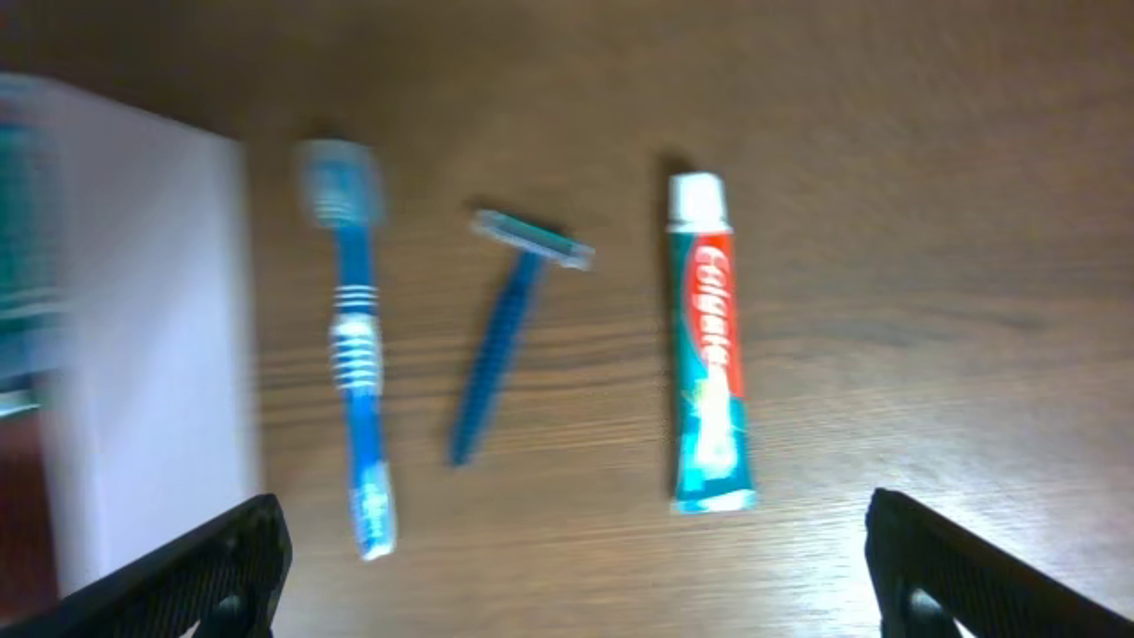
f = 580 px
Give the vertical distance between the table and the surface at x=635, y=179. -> 0.0 centimetres.
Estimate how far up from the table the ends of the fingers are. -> 16.9 centimetres.
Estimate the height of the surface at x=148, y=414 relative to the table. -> 6.0 centimetres.
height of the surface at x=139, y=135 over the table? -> 5.3 centimetres.
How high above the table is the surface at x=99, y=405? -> 8.1 centimetres.
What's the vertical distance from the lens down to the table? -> 26.0 centimetres.
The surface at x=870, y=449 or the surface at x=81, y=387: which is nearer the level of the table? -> The surface at x=870, y=449.
